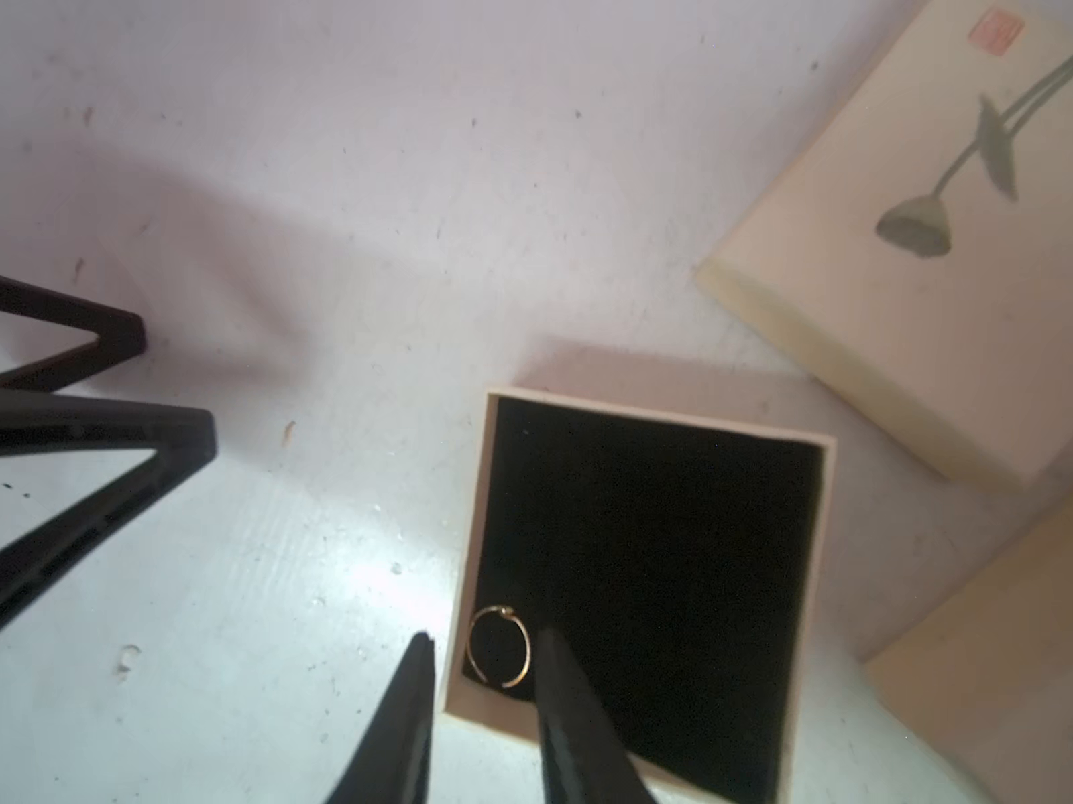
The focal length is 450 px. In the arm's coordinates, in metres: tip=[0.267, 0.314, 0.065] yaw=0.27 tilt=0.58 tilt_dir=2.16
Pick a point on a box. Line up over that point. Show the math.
Box: at (649, 520)
Going straight down, the gripper lands at: (512, 604)
Offset right in the image: about 0.037 m
Offset up in the image: about 0.023 m
Image right, in the arm's axes = (cos(yaw), sin(yaw)) = (cos(0.27), sin(0.27)) = (0.964, 0.267)
Image up, in the arm's axes = (-sin(yaw), cos(yaw)) = (-0.267, 0.964)
Move = offset right * image right + offset up * image up = 0.037 * (0.964, 0.267) + 0.023 * (-0.267, 0.964) = (0.030, 0.032) m
Target = tip + move = (0.267, 0.314) + (0.030, 0.032) = (0.297, 0.346) m
Length of the move = sqrt(0.030^2 + 0.032^2) = 0.044 m
Already lined up (within 0.02 m)? 0.044 >= 0.02, so no
